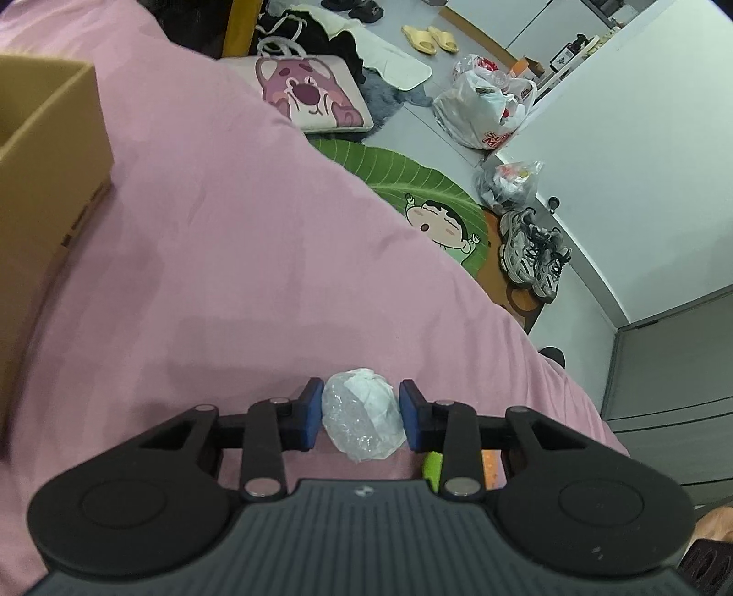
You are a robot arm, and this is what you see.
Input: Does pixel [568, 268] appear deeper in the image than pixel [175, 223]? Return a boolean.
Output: True
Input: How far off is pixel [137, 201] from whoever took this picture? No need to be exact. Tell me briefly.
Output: Approximately 7 inches.
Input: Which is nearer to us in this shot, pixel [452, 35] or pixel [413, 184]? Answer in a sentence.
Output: Pixel [413, 184] is closest.
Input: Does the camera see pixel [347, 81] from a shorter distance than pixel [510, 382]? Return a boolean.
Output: False
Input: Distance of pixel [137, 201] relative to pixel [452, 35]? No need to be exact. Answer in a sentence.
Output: It's about 81 inches.
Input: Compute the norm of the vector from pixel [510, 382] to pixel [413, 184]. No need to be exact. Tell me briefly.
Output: 30 inches or so.
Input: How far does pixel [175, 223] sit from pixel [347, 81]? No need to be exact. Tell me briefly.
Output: Looks like 34 inches.
